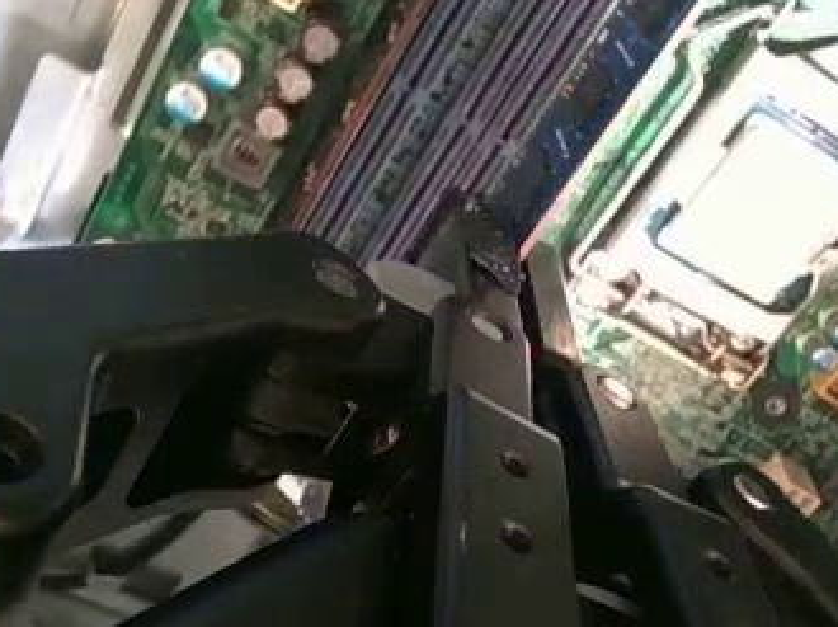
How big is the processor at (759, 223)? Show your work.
Actual span ≈ 3.6 cm
Endpoints: (718, 279), (826, 134)
Span in pixels = sqrt((826 - 718)^2 + (279 - 134)^2) = 181 px
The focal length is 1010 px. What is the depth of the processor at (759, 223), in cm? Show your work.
Depth = focal length * actual span / span in pixels = 1010 * 3.6 / 181 = 20.1 cm
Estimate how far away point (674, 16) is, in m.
0.149
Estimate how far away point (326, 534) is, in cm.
8.5
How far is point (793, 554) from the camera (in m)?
0.109
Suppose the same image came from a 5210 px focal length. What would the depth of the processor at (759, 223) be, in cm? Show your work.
Depth = focal length * actual span / span in pixels = 5210 * 3.6 / 181 = 103.6 cm
